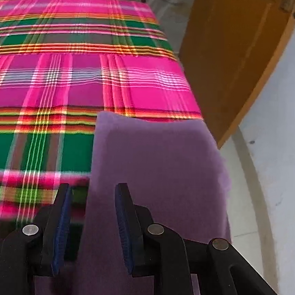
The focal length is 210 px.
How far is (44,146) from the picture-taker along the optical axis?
0.499 ft

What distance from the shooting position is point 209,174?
0.167 m

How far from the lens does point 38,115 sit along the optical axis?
0.546 feet

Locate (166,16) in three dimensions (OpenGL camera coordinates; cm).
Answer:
(20.4, 100.8, -143.4)

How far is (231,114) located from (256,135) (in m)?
0.324

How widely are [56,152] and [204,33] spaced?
53.51 inches

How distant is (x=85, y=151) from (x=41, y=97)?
0.076 meters

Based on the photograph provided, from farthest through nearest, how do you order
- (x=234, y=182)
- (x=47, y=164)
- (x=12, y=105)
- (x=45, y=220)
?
(x=234, y=182) → (x=12, y=105) → (x=47, y=164) → (x=45, y=220)

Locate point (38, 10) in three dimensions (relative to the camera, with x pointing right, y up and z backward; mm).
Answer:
(-199, 275, -312)

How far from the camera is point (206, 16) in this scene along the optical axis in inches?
45.22

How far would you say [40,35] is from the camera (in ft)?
0.819

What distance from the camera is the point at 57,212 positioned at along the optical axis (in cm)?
8.5

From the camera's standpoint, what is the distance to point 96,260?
0.114 m

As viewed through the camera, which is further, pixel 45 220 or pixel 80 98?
pixel 80 98

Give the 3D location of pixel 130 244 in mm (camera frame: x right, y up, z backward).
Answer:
(-5, -38, -76)

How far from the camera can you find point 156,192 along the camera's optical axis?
15.0 cm

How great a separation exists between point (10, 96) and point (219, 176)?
20.7 cm

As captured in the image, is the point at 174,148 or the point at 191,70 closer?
the point at 174,148

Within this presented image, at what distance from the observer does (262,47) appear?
662 mm

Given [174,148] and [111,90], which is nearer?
[174,148]

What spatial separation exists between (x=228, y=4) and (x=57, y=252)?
1213mm

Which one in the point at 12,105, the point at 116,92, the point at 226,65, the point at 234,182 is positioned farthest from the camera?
the point at 234,182

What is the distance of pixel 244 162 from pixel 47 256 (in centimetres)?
125.8
